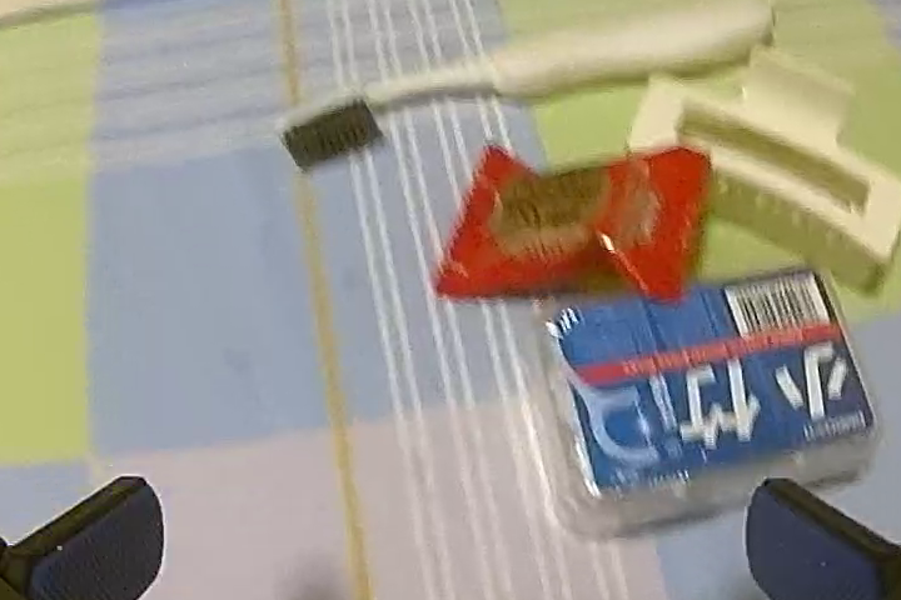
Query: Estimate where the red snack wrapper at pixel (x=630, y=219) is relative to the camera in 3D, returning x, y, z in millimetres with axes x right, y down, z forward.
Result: (46, -13, 246)
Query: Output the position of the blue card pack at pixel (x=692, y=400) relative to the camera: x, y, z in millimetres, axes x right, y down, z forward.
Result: (57, 33, 224)
